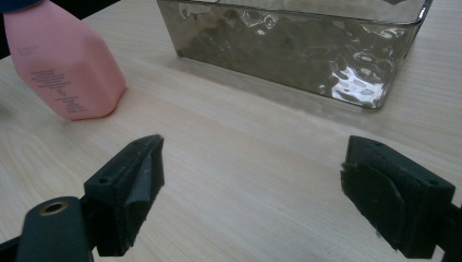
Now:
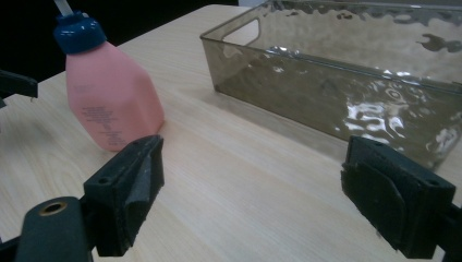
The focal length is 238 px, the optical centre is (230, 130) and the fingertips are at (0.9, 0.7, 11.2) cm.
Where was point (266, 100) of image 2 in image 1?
[227, 60]
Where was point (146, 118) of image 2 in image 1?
[103, 82]
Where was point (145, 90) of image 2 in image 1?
[99, 53]
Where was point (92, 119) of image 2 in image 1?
[43, 85]
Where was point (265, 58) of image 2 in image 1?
[222, 14]
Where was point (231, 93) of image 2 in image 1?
[193, 56]
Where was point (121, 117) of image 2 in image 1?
[74, 80]
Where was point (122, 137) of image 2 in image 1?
[80, 102]
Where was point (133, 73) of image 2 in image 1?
[82, 33]
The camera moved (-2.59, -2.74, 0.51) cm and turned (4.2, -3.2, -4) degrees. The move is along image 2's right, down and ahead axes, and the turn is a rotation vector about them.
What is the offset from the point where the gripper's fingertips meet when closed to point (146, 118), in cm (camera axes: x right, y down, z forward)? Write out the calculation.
Same point in image 1: (103, 82)
Lens distortion: small
Without the rotation = (103, 82) rotated by (-4.2, 3.2, 4) degrees = (124, 93)
Disparity in y = 93 - 118 = -25 px
Pixels from centre = 93 - 130 = -37 px
Depth = (focal length * move down - pixels from centre * move ahead) / disparity = (238 * (-2.74) - (-37) * 0.51) / (-25) = (-652.12 - (-18.87)) / (-25) = -633.25 / (-25) = 25.3 cm
Right of the camera = (x - centre x) * depth / focal length = (146 - 230) * 25.3 / 238 = -8.9 cm
Down from the camera = (y - centre y) * depth / focal length = (118 - 130) * 25.3 / 238 = -1.3 cm
Offset = (right, down, depth) - fingertips = (-8.9, -1.3, 25.3) - (0.9, 0.7, 11.2) = (-9.8, -2.0, 14.1) cm
Would the fingertips close on that exact spot? no
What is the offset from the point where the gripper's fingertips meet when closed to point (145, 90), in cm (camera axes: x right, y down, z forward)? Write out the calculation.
Same point in image 1: (99, 53)
Lens distortion: small
Without the rotation = (99, 53) rotated by (-4.2, 3.2, 4) degrees = (123, 66)
Disparity in y = 66 - 90 = -24 px
Pixels from centre = 66 - 130 = -64 px
Depth = (focal length * move down - pixels from centre * move ahead) / disparity = (238 * (-2.74) - (-64) * 0.51) / (-24) = (-652.12 - (-32.64)) / (-24) = -619.48 / (-24) = 25.8 cm
Right of the camera = (x - centre x) * depth / focal length = (145 - 230) * 25.8 / 238 = -9.2 cm
Down from the camera = (y - centre y) * depth / focal length = (90 - 130) * 25.8 / 238 = -4.3 cm
Offset = (right, down, depth) - fingertips = (-9.2, -4.3, 25.8) - (0.9, 0.7, 11.2) = (-10.1, -5.0, 14.6) cm
Would the fingertips close on that exact spot? no
